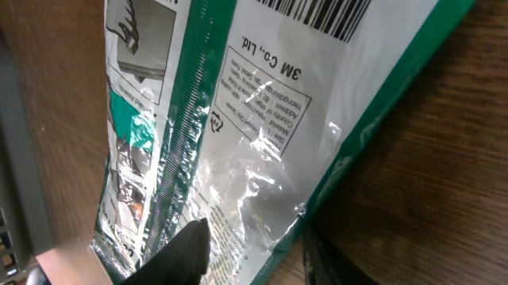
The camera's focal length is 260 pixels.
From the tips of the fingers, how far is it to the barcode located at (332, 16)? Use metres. 0.076 meters.
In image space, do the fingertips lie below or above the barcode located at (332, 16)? Below.
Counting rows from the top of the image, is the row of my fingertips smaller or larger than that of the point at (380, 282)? Smaller.
